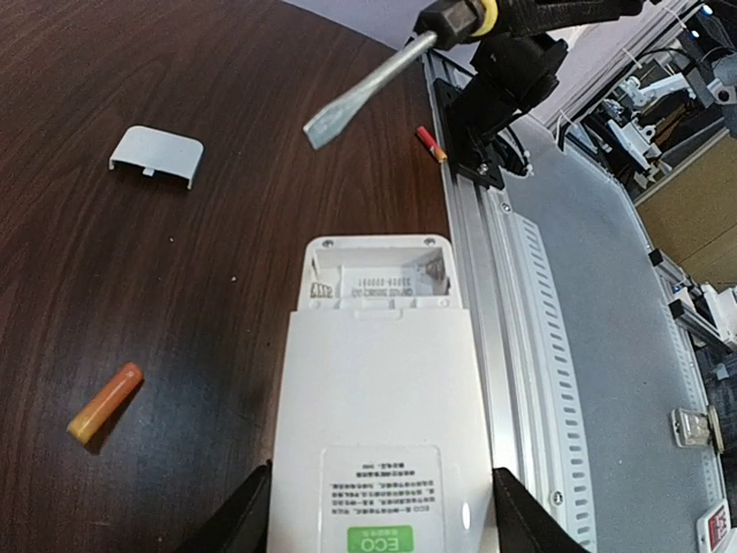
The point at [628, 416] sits 323mm from the camera.
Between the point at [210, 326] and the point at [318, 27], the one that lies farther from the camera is the point at [318, 27].
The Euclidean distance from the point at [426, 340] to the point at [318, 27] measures 470mm.
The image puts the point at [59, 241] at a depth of 156mm.
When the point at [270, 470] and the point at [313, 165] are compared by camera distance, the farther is the point at [313, 165].
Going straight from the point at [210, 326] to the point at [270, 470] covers 112mm.
